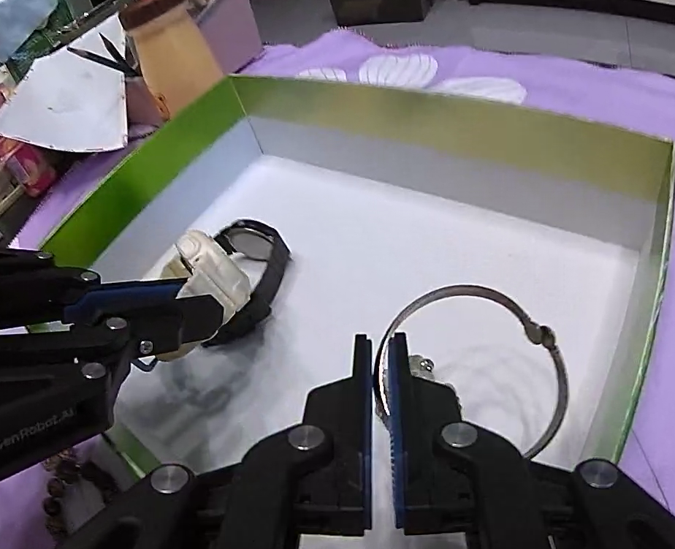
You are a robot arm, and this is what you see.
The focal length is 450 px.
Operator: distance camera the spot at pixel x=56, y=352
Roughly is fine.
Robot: 4 inches
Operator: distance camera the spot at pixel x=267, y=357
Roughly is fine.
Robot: 9 inches
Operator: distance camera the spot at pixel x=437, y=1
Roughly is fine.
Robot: 62 inches
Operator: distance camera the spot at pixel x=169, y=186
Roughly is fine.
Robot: 11 inches
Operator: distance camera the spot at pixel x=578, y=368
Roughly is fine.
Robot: 7 inches
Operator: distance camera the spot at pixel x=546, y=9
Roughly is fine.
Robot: 53 inches
